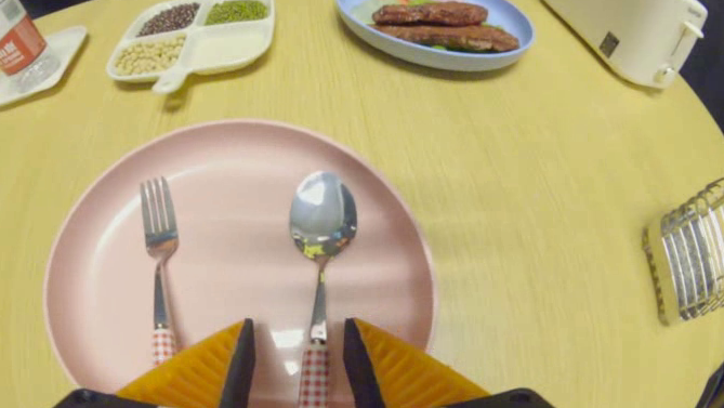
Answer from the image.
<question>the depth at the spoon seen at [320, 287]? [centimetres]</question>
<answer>17.2</answer>
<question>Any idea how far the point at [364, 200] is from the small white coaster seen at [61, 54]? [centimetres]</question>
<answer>38.9</answer>
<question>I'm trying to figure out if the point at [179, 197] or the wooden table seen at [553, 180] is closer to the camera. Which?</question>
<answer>point at [179, 197]</answer>
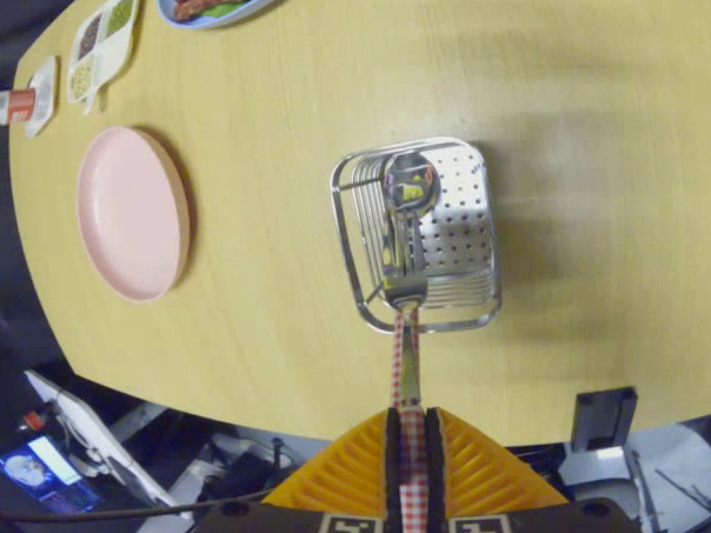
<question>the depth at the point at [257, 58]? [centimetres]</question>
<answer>27.5</answer>
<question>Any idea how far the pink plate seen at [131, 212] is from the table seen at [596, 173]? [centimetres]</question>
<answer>45.9</answer>
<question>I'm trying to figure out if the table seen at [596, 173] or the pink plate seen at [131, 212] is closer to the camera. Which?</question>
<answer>table</answer>
